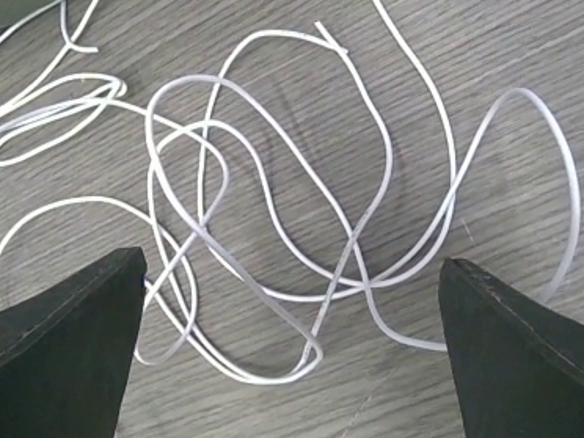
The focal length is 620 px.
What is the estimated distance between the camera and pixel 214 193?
224 millimetres

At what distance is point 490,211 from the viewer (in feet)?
0.62

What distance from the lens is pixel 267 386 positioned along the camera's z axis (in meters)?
0.22

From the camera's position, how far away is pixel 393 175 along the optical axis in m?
0.20

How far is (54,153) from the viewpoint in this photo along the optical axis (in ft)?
0.82

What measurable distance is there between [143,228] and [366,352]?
95 mm

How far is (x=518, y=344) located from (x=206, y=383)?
5.85 inches

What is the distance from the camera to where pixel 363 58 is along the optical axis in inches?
8.09

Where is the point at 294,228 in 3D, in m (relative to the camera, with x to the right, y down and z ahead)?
(0.001, 0.003, 0.213)

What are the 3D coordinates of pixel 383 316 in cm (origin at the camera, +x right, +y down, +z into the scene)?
(3.0, 3.2, 20.2)

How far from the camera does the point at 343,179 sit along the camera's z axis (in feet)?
0.68

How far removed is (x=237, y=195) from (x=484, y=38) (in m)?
0.10

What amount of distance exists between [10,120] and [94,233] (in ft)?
0.21

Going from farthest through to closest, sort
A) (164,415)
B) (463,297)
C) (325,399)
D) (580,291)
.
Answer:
1. (164,415)
2. (325,399)
3. (580,291)
4. (463,297)

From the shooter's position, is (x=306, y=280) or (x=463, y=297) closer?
(x=463, y=297)

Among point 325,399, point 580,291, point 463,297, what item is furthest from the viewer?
point 325,399

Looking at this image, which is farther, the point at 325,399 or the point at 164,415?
the point at 164,415

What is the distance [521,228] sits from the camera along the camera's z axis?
187 mm

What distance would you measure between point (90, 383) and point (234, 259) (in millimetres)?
107

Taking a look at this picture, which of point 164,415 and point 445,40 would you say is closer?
point 445,40

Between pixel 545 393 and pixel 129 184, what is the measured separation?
18.3cm

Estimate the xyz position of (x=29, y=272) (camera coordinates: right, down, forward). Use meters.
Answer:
(-0.108, 0.022, 0.253)

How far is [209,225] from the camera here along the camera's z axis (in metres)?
0.23
